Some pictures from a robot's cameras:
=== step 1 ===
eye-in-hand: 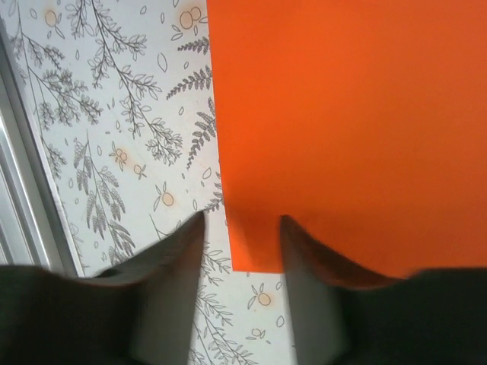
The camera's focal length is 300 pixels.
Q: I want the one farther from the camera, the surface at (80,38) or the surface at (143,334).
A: the surface at (80,38)
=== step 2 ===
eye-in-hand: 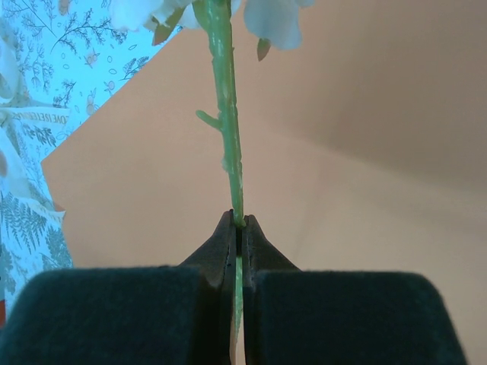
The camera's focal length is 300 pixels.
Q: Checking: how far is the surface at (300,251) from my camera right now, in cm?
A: 19.3 centimeters
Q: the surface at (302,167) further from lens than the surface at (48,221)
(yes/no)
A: no
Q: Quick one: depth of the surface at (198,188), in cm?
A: 23.2 centimeters
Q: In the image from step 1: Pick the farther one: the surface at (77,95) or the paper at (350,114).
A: the surface at (77,95)
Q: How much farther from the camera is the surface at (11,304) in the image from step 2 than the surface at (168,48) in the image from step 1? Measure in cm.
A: 33.2 centimeters
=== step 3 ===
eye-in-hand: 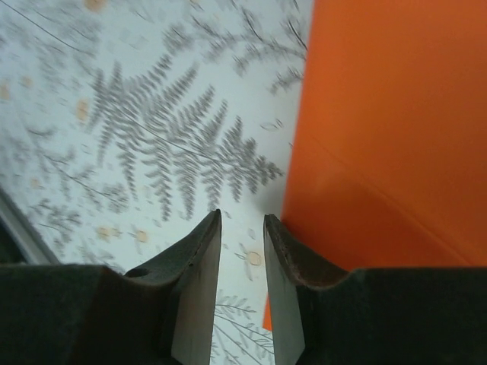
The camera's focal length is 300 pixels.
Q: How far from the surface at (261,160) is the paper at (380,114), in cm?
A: 6.3 centimeters
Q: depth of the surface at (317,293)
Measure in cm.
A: 4.6 centimeters
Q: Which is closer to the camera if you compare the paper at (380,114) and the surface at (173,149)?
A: the paper at (380,114)
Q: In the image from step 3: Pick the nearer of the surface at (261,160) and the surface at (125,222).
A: the surface at (261,160)
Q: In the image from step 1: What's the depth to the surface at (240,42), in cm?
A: 15.5 centimeters
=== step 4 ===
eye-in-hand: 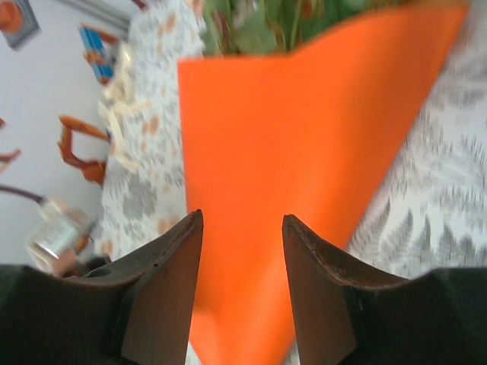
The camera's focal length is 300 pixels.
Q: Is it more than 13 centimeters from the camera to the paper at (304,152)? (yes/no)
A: yes
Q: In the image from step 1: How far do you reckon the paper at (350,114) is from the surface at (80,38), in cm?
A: 16.8 centimeters
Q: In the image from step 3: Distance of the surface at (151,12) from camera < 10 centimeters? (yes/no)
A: no
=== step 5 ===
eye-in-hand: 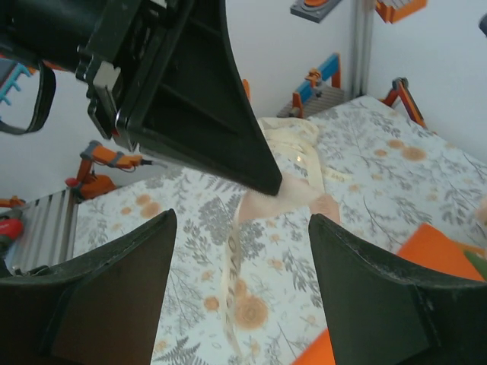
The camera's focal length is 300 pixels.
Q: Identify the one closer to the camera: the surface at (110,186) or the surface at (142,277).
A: the surface at (142,277)
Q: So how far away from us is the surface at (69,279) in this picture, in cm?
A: 6.5 centimeters
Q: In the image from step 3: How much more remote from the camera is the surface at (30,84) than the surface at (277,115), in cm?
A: 10.1 centimeters
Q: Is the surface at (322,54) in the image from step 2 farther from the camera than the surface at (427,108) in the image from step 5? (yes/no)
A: no
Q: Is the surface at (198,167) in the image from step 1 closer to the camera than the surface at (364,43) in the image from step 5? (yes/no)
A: yes
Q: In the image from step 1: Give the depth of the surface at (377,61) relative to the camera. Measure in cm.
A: 14.0 centimeters
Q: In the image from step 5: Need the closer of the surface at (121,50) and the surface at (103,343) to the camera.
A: the surface at (103,343)
